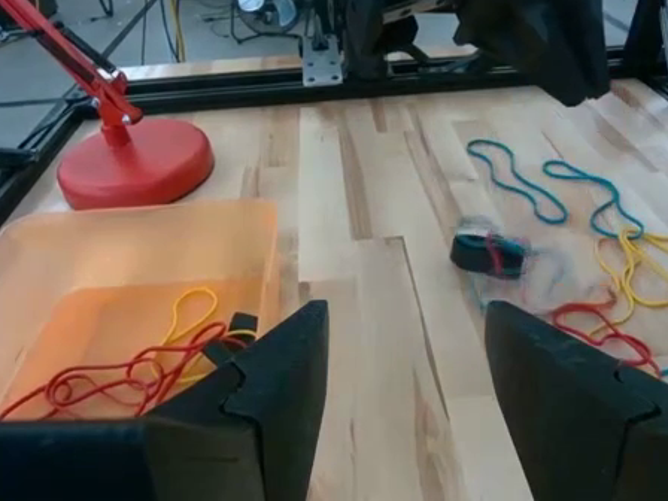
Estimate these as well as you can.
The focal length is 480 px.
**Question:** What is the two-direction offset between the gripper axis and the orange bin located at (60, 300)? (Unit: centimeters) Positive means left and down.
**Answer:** (23.9, 11.1)

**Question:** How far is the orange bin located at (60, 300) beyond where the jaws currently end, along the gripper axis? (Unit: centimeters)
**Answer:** 22.3

